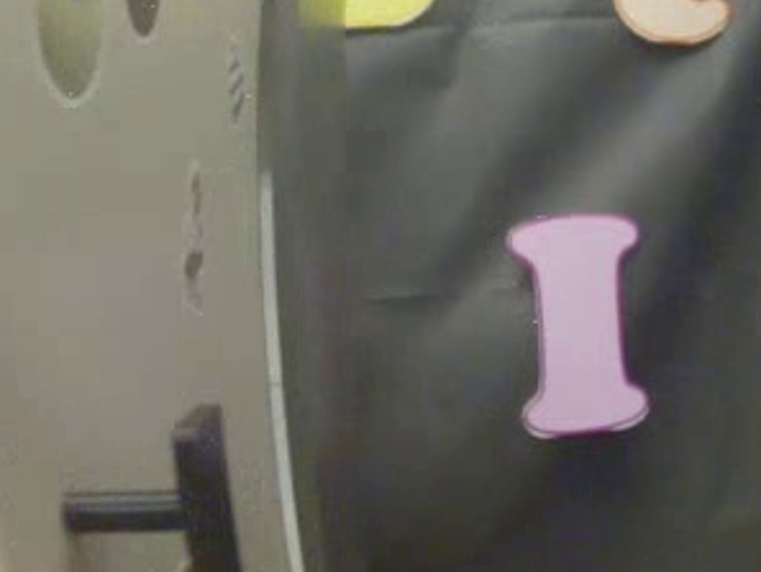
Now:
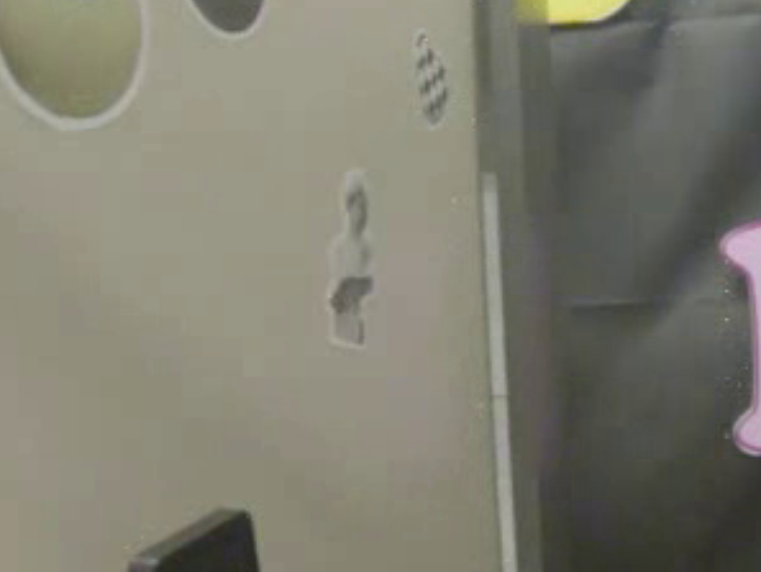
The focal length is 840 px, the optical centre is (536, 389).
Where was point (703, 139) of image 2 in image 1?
[494, 138]
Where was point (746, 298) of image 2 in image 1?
[532, 289]
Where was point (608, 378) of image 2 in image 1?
[399, 367]
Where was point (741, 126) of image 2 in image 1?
[531, 126]
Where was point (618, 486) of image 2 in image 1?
[410, 468]
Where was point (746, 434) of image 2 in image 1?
[534, 418]
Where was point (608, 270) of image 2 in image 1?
[398, 264]
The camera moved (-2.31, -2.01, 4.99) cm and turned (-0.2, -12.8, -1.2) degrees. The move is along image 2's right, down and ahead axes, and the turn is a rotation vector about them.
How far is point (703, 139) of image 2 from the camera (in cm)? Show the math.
Match in image 1: (494, 138)
Lens distortion: too large to triangulate
Depth ≈ 97.5 cm
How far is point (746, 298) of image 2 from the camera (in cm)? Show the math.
Match in image 1: (532, 289)
Lens distortion: too large to triangulate
Depth ≈ 100.0 cm
